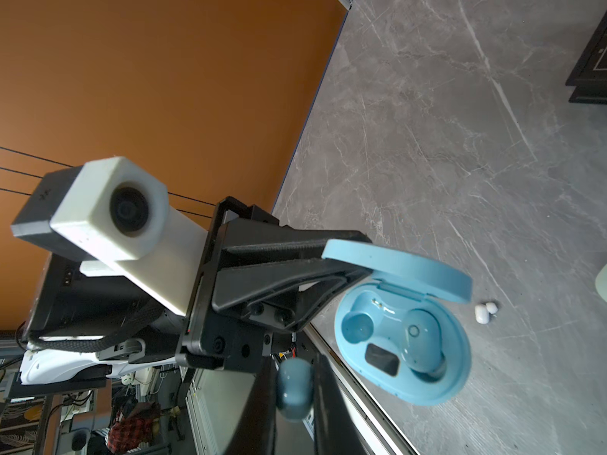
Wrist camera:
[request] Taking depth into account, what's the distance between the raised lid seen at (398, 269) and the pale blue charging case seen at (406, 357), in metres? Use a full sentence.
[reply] The direct distance between the raised lid seen at (398, 269) and the pale blue charging case seen at (406, 357) works out to 0.037 m.
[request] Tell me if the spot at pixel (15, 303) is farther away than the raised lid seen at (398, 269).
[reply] yes
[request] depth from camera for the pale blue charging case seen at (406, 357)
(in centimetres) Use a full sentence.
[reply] The z-distance from the camera to the pale blue charging case seen at (406, 357) is 10.0 cm.
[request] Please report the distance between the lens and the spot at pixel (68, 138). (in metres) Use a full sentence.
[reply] Looking through the camera, the spot at pixel (68, 138) is about 0.495 m away.
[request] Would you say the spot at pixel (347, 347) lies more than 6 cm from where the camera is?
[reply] yes
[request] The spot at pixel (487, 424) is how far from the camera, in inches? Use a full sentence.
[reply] From where the picture was taken, the spot at pixel (487, 424) is about 12.1 in away.
